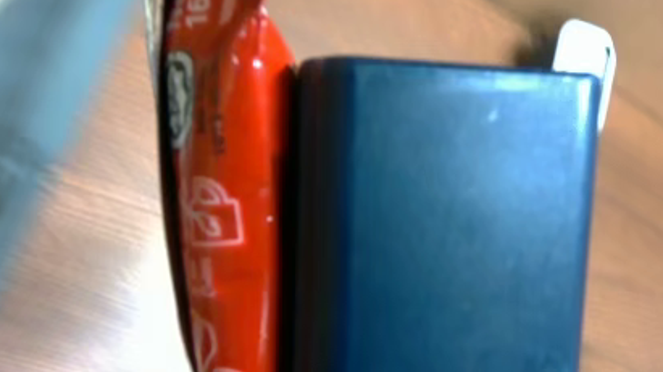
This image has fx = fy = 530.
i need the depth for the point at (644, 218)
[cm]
It's about 68.7 cm away.

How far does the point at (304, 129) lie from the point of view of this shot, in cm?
Looks like 6.1 cm.

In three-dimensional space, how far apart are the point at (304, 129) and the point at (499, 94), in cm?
The distance is about 2.3 cm.

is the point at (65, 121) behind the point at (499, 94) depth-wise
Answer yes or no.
yes

